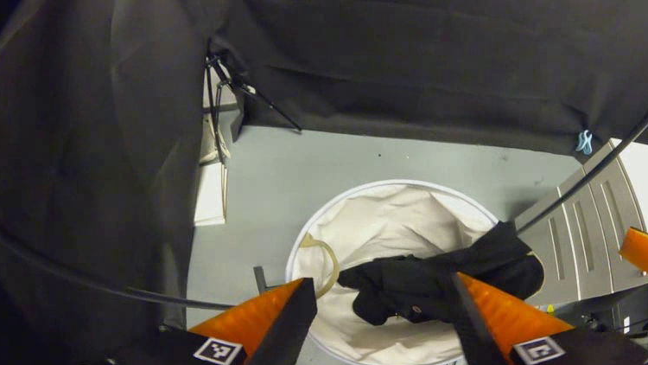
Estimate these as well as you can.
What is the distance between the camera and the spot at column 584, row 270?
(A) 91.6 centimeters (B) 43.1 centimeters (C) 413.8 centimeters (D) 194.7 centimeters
B
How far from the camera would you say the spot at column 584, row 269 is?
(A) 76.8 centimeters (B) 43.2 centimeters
B
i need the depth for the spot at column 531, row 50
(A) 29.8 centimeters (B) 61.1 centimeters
B
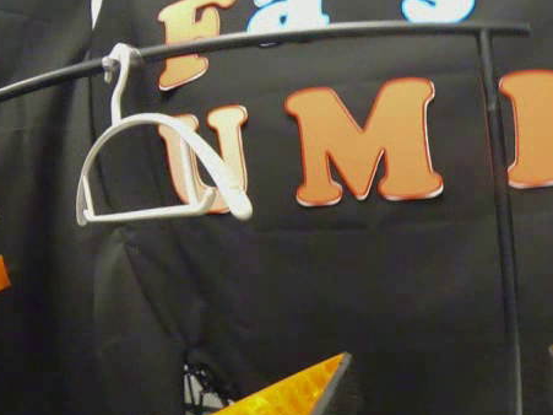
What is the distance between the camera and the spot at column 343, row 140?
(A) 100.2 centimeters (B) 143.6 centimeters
A
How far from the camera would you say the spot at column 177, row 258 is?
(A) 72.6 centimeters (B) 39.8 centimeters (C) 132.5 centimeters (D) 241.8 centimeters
C
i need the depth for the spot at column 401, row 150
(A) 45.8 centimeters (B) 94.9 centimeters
B
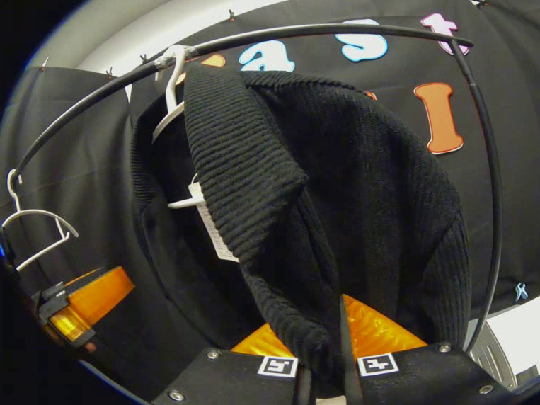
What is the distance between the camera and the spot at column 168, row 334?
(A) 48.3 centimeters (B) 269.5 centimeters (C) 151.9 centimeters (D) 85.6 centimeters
D
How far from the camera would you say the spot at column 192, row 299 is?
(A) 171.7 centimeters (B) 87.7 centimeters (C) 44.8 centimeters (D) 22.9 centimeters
D
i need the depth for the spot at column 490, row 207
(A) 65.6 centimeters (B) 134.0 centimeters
A
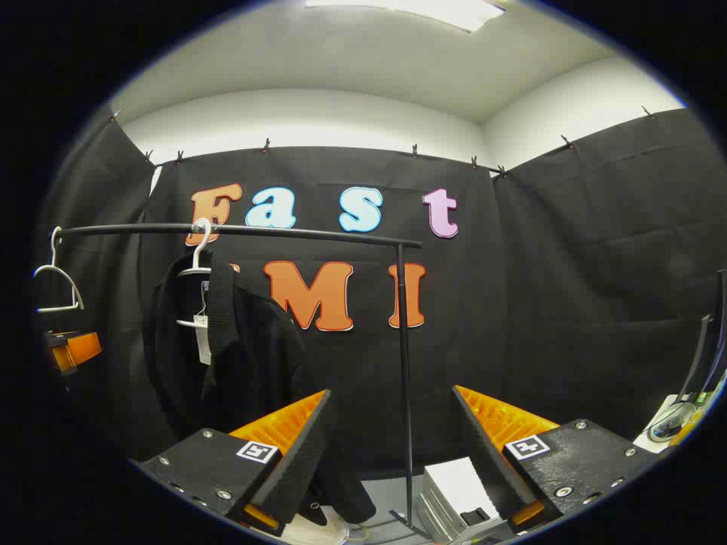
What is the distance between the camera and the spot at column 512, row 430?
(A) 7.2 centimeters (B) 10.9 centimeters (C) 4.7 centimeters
A
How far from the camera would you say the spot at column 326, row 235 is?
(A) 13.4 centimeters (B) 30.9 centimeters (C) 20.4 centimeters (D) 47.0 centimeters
D
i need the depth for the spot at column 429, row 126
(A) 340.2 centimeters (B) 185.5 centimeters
B
